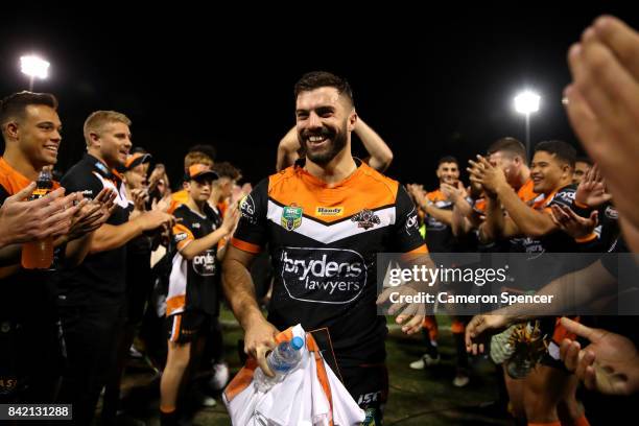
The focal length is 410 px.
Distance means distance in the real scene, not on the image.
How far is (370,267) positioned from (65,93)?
605 inches

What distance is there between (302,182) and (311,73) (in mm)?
652

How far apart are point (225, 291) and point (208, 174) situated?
236 centimetres

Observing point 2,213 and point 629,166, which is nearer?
point 629,166

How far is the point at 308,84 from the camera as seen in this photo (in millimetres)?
2391

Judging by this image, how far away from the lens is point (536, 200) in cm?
397

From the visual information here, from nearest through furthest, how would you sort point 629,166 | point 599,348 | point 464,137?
point 629,166 < point 599,348 < point 464,137

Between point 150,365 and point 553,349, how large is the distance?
508 cm

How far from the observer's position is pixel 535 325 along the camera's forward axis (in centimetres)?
310

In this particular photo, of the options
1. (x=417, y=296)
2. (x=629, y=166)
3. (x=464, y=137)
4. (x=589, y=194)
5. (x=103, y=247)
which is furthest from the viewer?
(x=464, y=137)

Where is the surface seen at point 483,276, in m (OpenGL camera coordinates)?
(1.93, -0.74, -4.76)

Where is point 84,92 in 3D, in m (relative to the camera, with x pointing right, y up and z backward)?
(-8.27, 4.23, -14.23)

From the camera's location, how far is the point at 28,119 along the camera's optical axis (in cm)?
286

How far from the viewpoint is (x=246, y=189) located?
7.93 meters

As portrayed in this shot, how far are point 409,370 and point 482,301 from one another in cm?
204

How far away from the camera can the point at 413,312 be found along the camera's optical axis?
210cm

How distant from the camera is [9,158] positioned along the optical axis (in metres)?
2.78

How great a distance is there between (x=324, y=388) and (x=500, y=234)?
9.76 feet

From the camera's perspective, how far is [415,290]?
2156 mm

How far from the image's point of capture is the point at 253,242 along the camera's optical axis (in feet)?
7.92

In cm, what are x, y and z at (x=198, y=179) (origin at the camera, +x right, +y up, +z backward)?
(-132, 37, -445)

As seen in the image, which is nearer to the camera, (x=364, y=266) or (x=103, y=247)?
(x=364, y=266)

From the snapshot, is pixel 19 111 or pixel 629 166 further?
pixel 19 111
